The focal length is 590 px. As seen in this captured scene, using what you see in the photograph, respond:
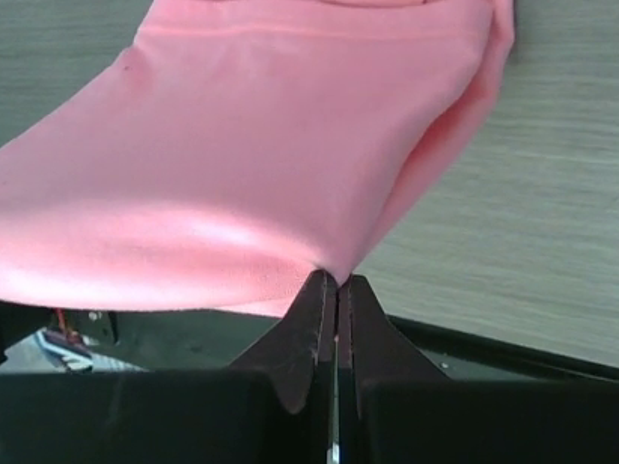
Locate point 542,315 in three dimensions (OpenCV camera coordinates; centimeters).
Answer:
(12.9, 4.6, 31.9)

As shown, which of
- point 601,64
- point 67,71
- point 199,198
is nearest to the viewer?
point 199,198

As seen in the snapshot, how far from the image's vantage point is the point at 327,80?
0.855 ft

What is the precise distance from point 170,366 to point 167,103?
12.49 inches

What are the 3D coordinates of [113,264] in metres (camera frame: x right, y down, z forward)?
(-0.062, 0.010, 0.194)

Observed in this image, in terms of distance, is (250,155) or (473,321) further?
(473,321)

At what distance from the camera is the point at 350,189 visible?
18.5cm

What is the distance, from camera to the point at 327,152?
0.209 meters

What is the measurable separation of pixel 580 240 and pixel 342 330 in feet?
0.754

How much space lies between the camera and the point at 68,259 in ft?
0.665

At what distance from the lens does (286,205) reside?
182mm

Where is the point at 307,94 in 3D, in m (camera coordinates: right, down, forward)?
(0.000, -0.060, 0.255)

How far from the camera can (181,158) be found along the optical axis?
228mm

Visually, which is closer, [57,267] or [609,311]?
[57,267]

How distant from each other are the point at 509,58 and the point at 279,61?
11.1 cm

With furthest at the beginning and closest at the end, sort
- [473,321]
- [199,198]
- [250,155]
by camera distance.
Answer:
1. [473,321]
2. [250,155]
3. [199,198]

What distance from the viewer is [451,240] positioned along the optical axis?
0.332m

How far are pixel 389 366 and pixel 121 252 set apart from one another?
0.133m

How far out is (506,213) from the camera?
1.005 feet

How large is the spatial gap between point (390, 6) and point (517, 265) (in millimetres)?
152

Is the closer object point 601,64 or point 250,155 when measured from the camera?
point 250,155

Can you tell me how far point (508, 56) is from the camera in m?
0.272

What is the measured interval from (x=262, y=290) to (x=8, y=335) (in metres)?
0.456
